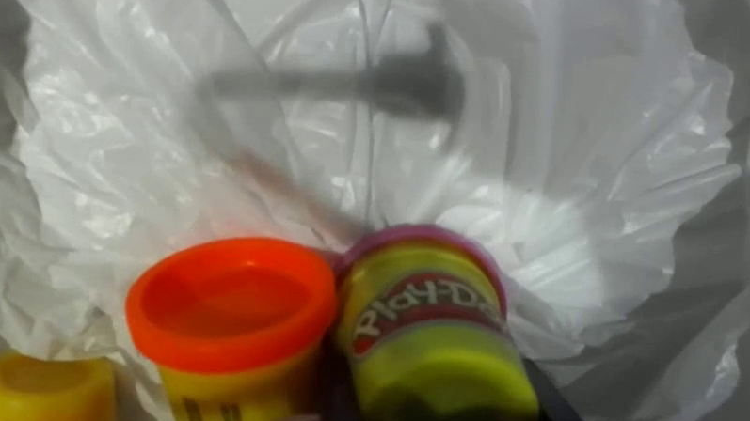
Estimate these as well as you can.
Is the orange lid wider than 9.9 centimetres across? Yes or no?

No.

which way would the orange lid have to go, left or right, to be in the middle of the frame horizontally?

right

